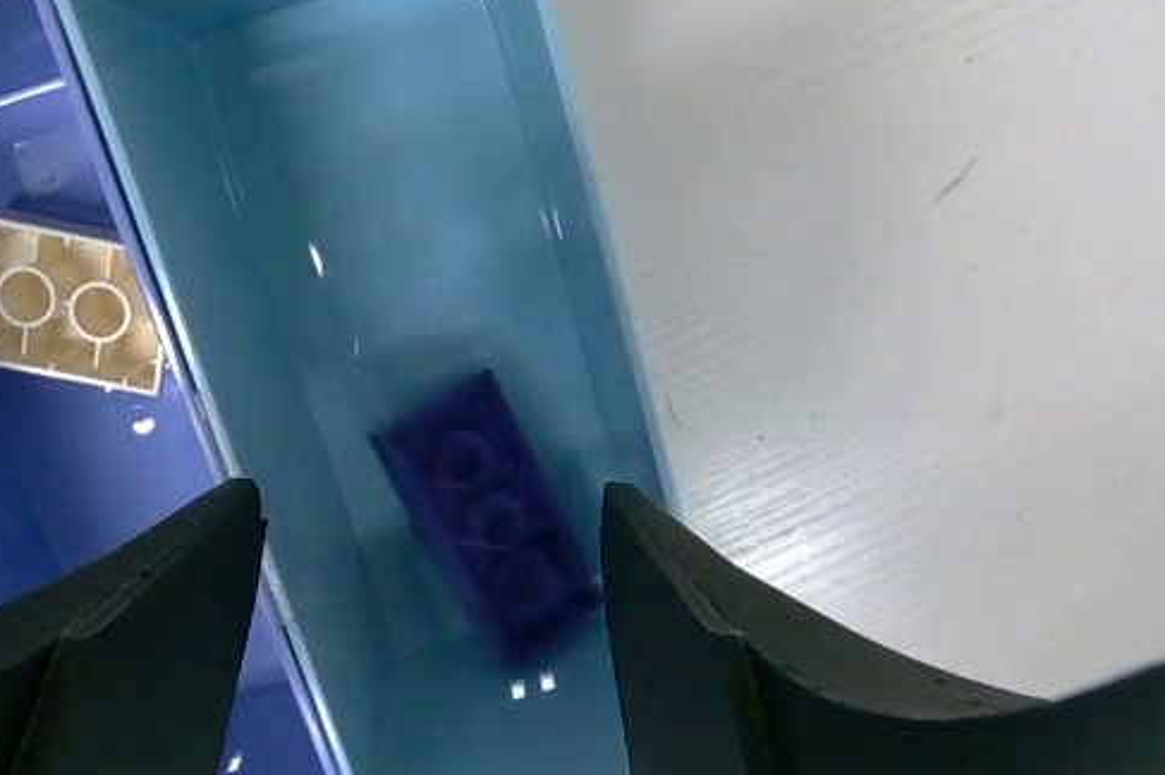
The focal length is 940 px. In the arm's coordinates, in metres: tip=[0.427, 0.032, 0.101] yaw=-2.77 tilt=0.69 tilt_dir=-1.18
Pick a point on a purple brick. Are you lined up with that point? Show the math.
Purple brick: at (477, 493)
Going straight down, the gripper lands at: (445, 414)
Error right in the image: about 0.007 m
Error up in the image: about -0.019 m
Image right, in the arm's axes = (cos(yaw), sin(yaw)) = (cos(-2.77), sin(-2.77)) = (-0.932, -0.363)
Image up, in the arm's axes = (-sin(yaw), cos(yaw)) = (0.363, -0.932)
Move = error right * image right + error up * image up = 0.007 * (-0.932, -0.363) + (-0.019) * (0.363, -0.932) = (-0.013, 0.015) m
Target = tip + move = (0.427, 0.032) + (-0.013, 0.015) = (0.414, 0.047) m
Length of the move = sqrt((-0.013)^2 + 0.015^2) = 0.01985 m
Lined up (within 0.02 m)? 0.01985 < 0.02, so yes
